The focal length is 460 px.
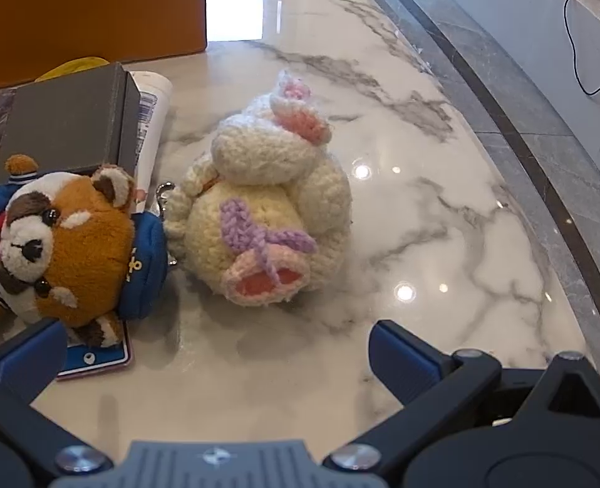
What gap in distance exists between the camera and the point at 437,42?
50.78 inches

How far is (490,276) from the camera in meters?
0.25

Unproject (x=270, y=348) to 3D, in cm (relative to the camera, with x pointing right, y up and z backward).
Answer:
(-1.3, -4.8, -21.2)

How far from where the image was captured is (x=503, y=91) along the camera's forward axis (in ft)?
3.81

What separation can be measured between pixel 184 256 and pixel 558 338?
0.20m

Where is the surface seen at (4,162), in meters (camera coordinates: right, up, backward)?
(-0.149, 0.040, -0.202)

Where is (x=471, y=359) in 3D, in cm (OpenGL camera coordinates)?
(3.7, -2.4, -9.3)

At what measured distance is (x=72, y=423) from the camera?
0.18 m

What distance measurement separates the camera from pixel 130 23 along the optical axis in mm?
311

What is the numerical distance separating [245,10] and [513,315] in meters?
0.36

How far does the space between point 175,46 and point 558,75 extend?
116.6cm

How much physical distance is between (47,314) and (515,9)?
150.4cm

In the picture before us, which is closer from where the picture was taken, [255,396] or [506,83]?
[255,396]

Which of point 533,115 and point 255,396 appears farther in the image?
point 533,115

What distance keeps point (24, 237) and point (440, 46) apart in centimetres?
137.0

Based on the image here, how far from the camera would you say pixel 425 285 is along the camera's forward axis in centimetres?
24.2

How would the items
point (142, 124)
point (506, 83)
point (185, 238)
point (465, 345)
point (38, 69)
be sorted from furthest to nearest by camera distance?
1. point (506, 83)
2. point (38, 69)
3. point (142, 124)
4. point (465, 345)
5. point (185, 238)

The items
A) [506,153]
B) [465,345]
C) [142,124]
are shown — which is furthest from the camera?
[506,153]

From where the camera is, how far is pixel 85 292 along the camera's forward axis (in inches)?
6.64

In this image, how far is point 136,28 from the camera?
317 mm

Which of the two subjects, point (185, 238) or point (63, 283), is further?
point (185, 238)

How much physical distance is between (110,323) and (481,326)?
0.593 ft

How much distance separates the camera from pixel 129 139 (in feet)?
0.76
